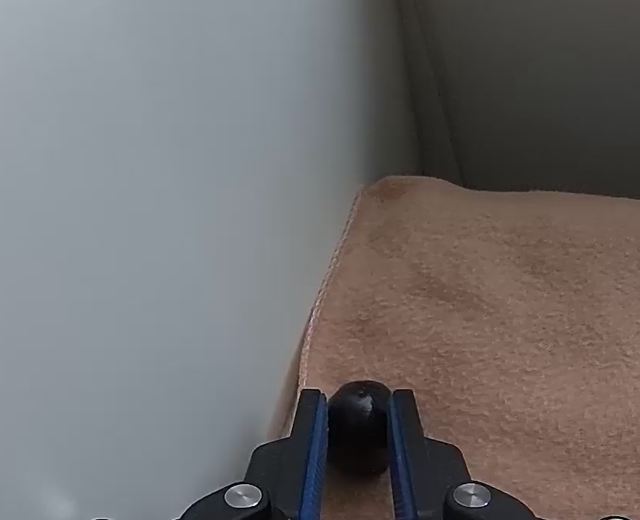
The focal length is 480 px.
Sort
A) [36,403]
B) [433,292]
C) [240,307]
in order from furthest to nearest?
[433,292]
[240,307]
[36,403]

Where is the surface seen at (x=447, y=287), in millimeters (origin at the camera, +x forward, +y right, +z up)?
(165, 45, -10)

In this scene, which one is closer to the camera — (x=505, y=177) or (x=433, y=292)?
(x=433, y=292)

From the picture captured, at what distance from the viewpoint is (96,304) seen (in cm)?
7.7

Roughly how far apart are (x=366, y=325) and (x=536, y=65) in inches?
9.05

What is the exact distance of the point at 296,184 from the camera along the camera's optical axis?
0.154 meters

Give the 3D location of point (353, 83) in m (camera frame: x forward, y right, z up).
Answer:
(0.206, 0.014, 0.080)

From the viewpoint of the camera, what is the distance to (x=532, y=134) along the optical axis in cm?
31.1

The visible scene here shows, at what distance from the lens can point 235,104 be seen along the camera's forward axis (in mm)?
117

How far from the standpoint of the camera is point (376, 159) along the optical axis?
0.791 feet

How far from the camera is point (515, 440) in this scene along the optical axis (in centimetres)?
12.0

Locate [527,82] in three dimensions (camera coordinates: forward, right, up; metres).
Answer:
(0.287, 0.138, 0.122)

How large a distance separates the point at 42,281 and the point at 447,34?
0.982 ft

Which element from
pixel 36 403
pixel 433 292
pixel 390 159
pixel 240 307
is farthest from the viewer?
pixel 390 159

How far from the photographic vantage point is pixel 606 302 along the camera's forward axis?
143mm

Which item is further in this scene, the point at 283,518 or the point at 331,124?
the point at 331,124

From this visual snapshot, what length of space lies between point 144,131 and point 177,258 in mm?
28

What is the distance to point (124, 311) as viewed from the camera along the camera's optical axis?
0.275 feet

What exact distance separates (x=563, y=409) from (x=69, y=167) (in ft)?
0.446

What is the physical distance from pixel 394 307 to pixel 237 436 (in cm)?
7.1

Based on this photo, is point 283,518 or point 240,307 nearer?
point 283,518

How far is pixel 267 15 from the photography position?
128 millimetres

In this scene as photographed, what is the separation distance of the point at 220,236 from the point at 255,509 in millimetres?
64
